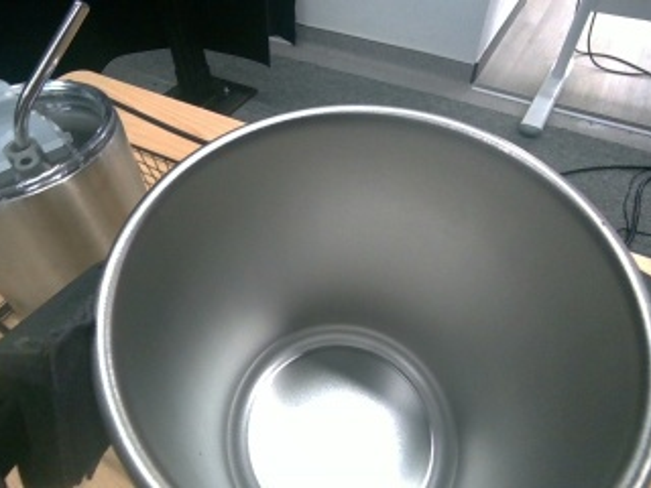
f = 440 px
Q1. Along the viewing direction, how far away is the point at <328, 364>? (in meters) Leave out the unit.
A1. 0.112

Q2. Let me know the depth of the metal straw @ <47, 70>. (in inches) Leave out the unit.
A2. 6.9

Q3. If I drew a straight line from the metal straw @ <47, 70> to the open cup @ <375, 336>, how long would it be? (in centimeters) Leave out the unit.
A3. 16.8

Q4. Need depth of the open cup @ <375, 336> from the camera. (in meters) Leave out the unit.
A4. 0.113

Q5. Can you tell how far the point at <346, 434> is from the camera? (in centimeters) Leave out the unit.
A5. 10.2

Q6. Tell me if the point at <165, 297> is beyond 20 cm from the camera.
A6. no

